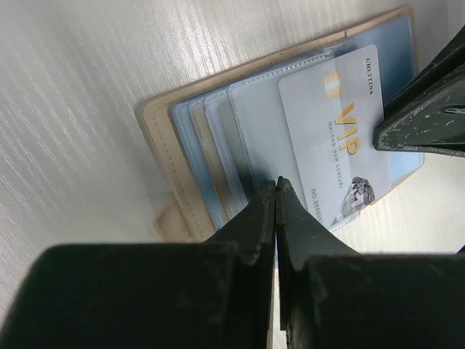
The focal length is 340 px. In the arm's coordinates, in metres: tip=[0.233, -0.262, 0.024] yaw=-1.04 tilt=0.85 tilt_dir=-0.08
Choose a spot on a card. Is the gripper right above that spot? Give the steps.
Card: at (332, 101)
Going straight down, the gripper lands at: (261, 179)
Offset right in the image ≈ 0.033 m
Offset up in the image ≈ 0.036 m
Image right, in the arm's axes = (cos(yaw), sin(yaw)) = (cos(-1.04), sin(-1.04)) = (0.506, -0.862)
Image up, in the arm's axes = (-sin(yaw), cos(yaw)) = (0.862, 0.506)
Move = offset right × image right + offset up × image up = 0.033 × (0.506, -0.862) + 0.036 × (0.862, 0.506) = (0.048, -0.010) m
Goal = tip + move = (0.233, -0.262) + (0.048, -0.010) = (0.281, -0.272) m
Length of the move = √(0.048² + (-0.010)²) = 0.049 m
Lined up (within 0.02 m)? 0.049 ≥ 0.02, so no
